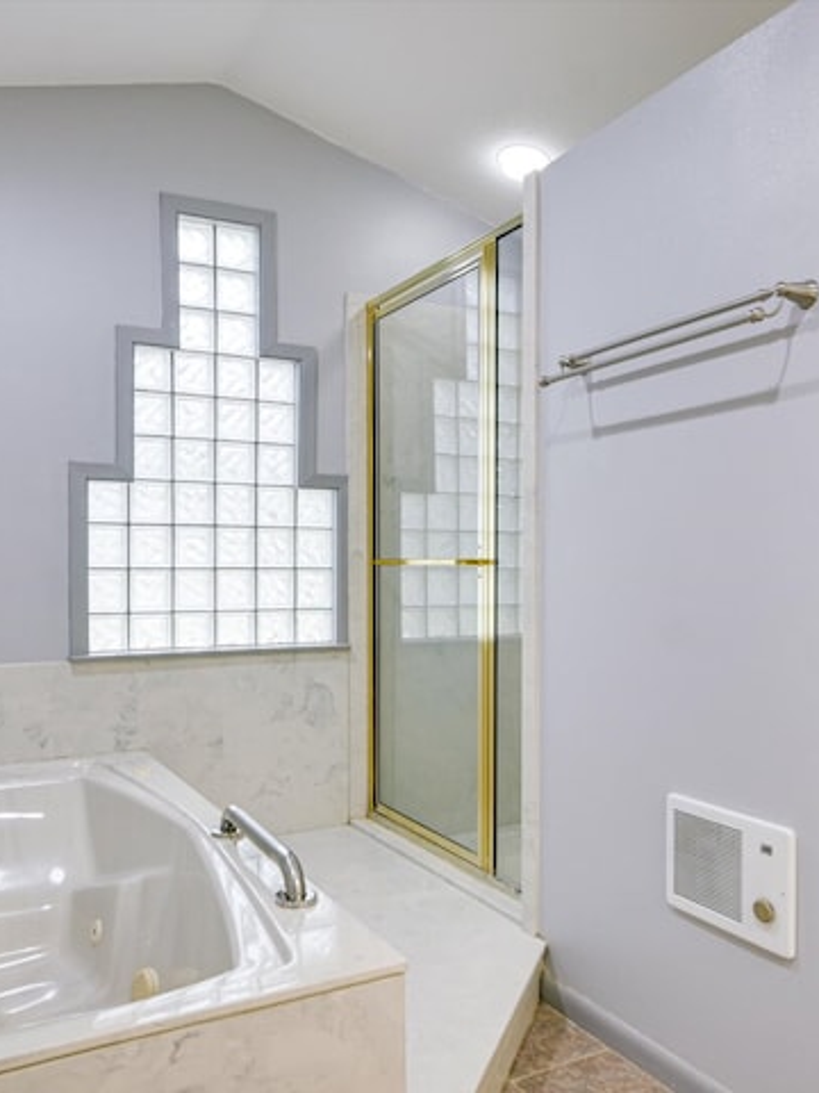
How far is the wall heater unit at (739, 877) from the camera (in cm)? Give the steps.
Opposite edges: (668, 794), (793, 960)
Actual size ≈ 37.8 cm
Size in the image = sqrt((793 - 668)^2 + (960 - 794)^2) = 208 px
Focal length ≈ 910 px
Depth = focal length * actual size / size in the image = 910 * 37.8 / 208 = 165.4 cm
